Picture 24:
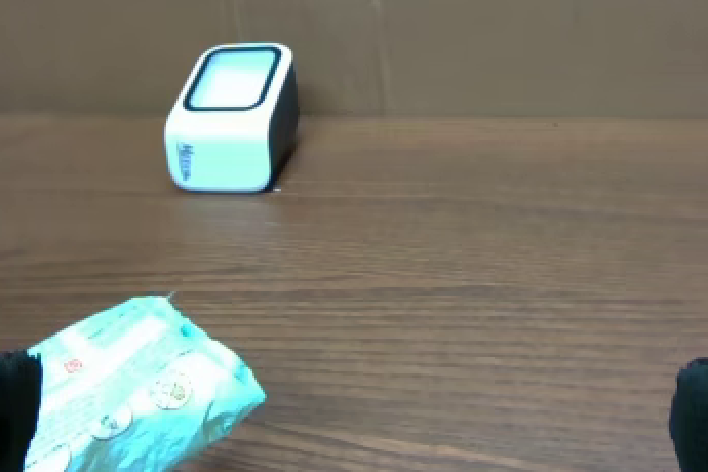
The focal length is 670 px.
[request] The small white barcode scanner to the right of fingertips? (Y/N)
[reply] N
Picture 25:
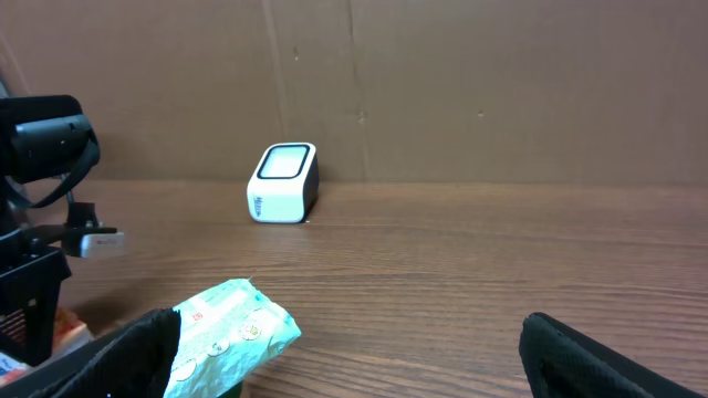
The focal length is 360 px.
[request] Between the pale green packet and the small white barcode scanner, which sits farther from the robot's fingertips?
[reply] The small white barcode scanner
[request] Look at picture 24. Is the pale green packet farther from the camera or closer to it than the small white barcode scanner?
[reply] Closer
